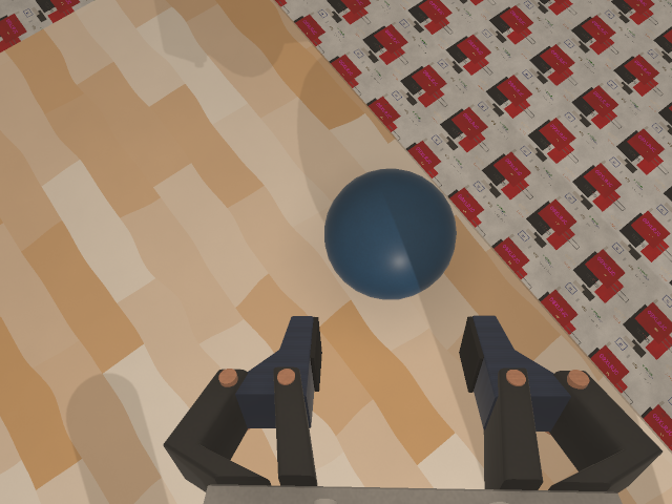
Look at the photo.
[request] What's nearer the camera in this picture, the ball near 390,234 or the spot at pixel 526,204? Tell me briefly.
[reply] The ball near 390,234 is closer to the camera.
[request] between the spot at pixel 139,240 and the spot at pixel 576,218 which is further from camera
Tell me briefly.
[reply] The spot at pixel 576,218 lies farther out.
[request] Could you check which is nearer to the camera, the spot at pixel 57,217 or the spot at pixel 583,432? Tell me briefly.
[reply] It's the spot at pixel 583,432.
